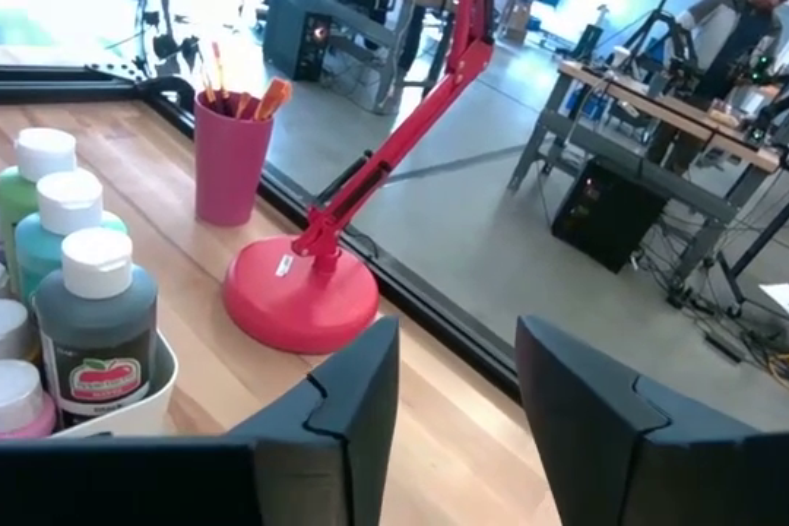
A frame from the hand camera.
to bring the white cap located at x=95, y=247 to the red cup, closer to camera or farther from camera?
farther
Which sideways direction is toward the white cap located at x=95, y=247 for the gripper, left or right?
left
Which direction on screen, down or up, brings the red cup to the white cap located at x=95, y=247?
down
